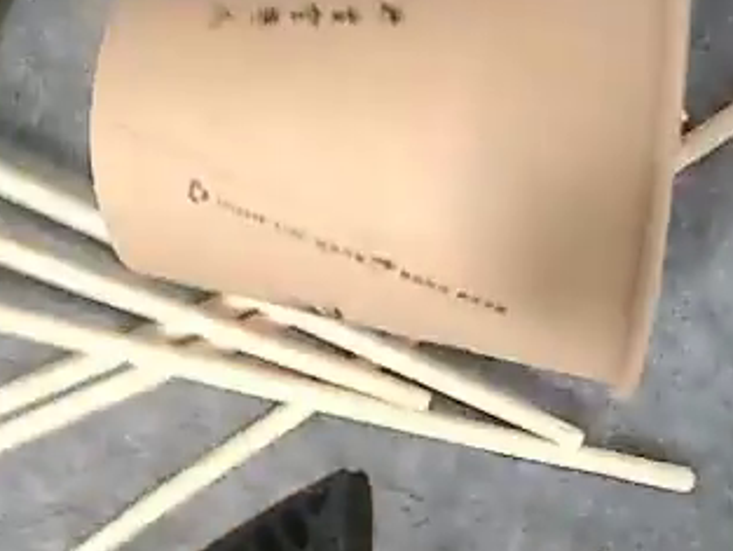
The range from the camera to the spot at (176,237) is 171 millimeters.
Measured from the camera, the spot at (26,359) is 230 millimeters away.
Comparing the spot at (310,336) with the spot at (282,284), the nearer to the camera is the spot at (282,284).
The photo places the spot at (279,392) at a depth of 220 millimeters.
Along the camera's viewing axis, the spot at (528,413) is 218 millimeters out.
Seen from the camera, the spot at (610,90) lies at a depth of 136 millimeters.
